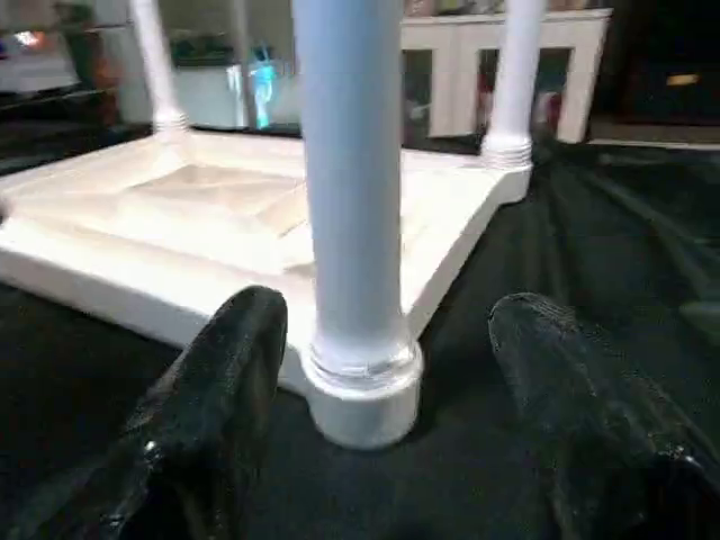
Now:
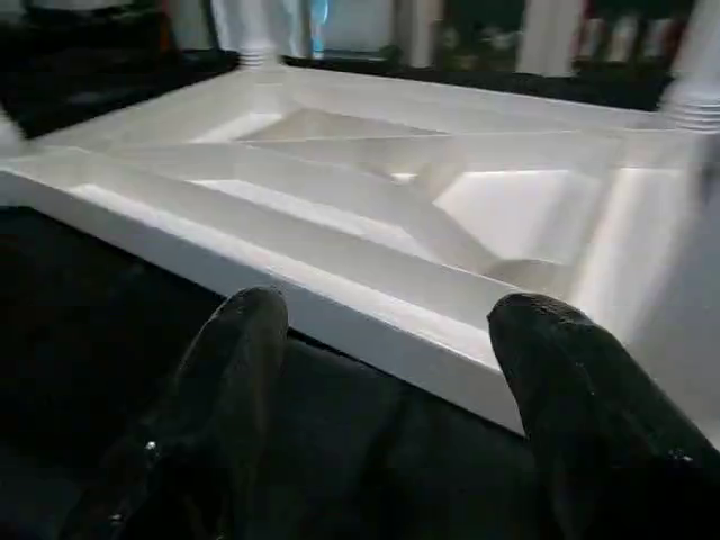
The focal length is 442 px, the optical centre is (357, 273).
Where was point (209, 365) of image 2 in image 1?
on the gripper
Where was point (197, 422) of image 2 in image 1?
on the gripper
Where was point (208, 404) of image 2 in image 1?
on the gripper
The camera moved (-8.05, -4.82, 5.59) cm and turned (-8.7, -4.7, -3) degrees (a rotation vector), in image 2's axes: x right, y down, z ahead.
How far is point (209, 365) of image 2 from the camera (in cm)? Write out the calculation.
In image 1: it moves with the camera, so can't triangulate
Depth ≈ 7.3 cm
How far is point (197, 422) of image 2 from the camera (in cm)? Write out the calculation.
In image 1: it moves with the camera, so can't triangulate
Depth ≈ 6.2 cm
